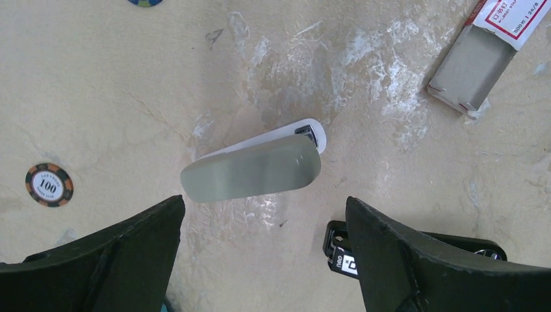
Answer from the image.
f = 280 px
* **fingertip-to-staple box located at (483, 55) distance (centimetres):** 18.4
* **fingertip distance (the stapler located at (253, 170)) (centimetres):** 2.1
* **gripper approach distance the poker chip located at (48, 185) (centimetres):** 6.2
* **L/R of the poker chip located at (48, 185) w.r.t. gripper:** left
